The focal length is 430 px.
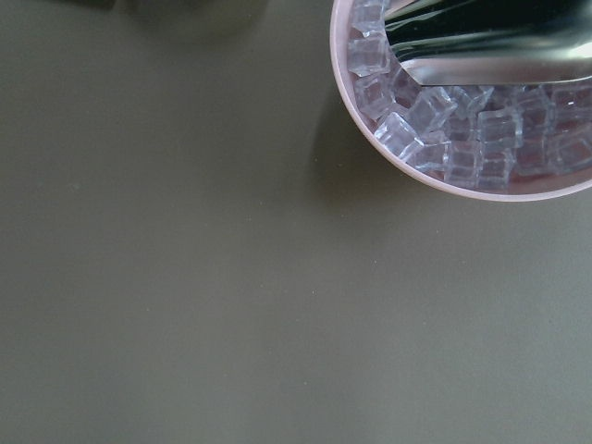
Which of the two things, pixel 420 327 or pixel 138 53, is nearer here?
pixel 420 327

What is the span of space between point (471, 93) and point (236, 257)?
211mm

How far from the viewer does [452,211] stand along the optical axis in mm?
329

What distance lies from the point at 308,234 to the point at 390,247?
6.5 centimetres

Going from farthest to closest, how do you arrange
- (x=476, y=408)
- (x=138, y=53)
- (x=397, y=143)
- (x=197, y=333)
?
(x=138, y=53) → (x=197, y=333) → (x=476, y=408) → (x=397, y=143)

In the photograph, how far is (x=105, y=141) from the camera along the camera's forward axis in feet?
1.235

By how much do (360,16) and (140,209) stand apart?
0.232m

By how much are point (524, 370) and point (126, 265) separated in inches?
12.71

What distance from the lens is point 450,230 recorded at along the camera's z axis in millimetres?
328

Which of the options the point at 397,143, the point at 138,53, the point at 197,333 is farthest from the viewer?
the point at 138,53

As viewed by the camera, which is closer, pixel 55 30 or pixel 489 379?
pixel 489 379

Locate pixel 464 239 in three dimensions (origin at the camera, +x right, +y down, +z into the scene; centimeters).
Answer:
(12.8, 1.4, 32.6)

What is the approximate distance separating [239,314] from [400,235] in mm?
143

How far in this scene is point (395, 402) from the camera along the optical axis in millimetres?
322

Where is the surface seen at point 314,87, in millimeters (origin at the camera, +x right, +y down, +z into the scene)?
(14, -110, 354)

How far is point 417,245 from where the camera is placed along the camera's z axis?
0.330 m

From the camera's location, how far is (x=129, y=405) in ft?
1.155

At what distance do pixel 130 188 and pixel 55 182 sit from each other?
7.2cm

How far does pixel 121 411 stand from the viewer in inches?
13.88

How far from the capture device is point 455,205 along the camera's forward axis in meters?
0.330

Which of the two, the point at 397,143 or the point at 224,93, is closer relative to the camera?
the point at 397,143

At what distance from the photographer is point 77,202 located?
1.231ft

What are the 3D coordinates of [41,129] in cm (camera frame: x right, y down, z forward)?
(-23.2, -8.3, 38.7)
